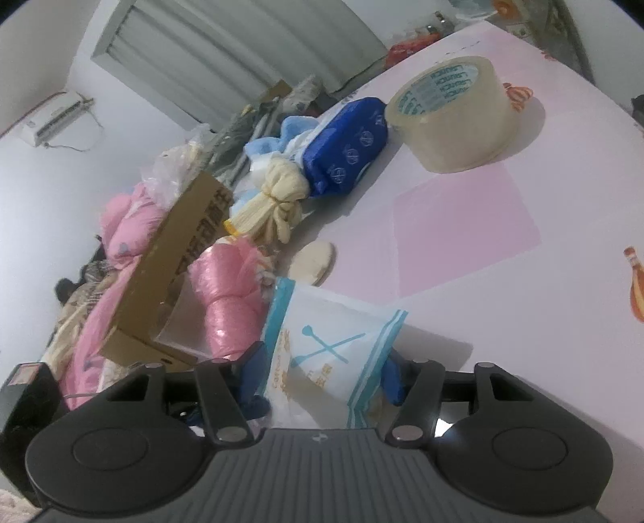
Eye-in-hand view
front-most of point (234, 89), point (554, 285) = Point (554, 285).
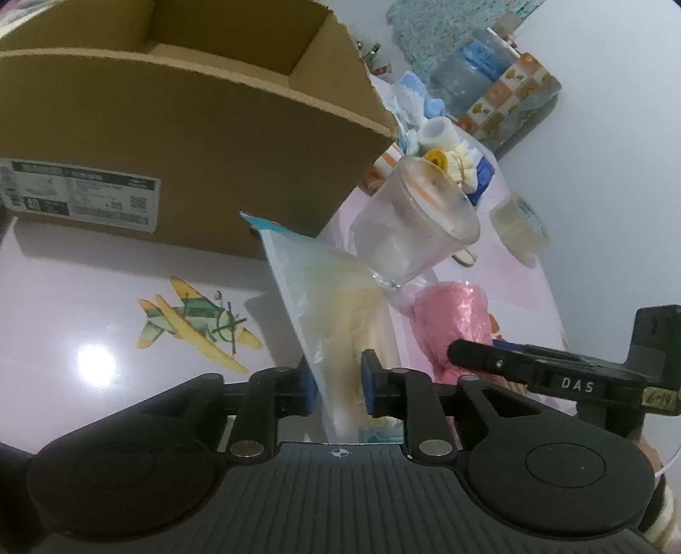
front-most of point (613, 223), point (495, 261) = Point (495, 261).
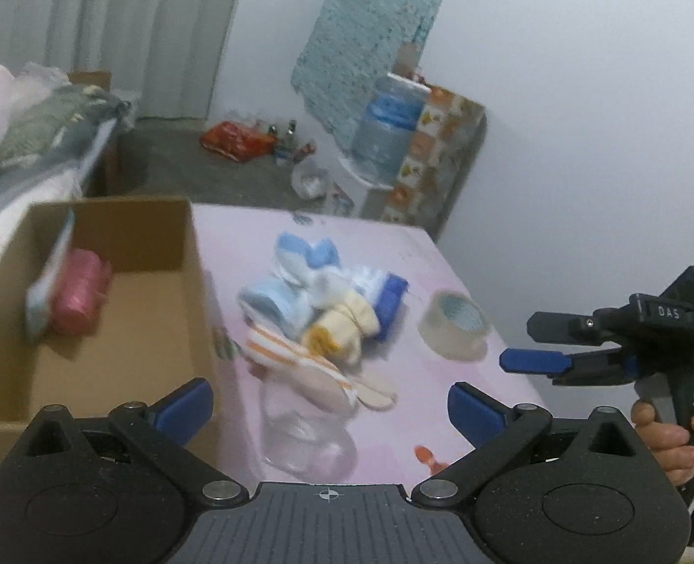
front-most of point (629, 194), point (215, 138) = Point (629, 194).
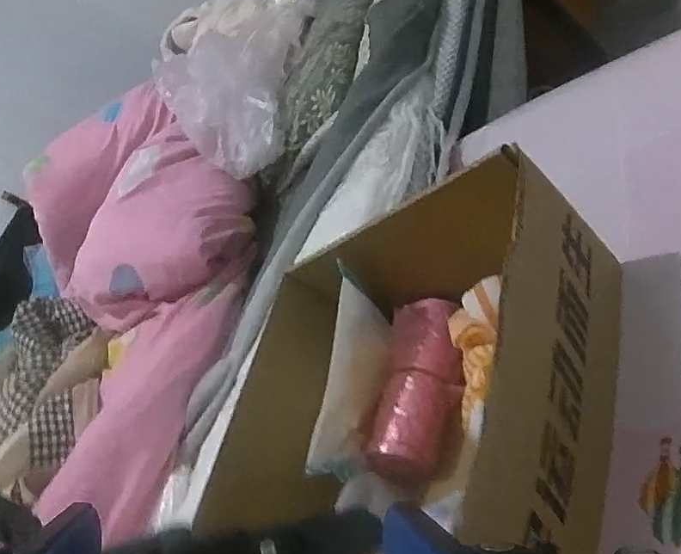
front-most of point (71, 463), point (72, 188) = Point (71, 463).
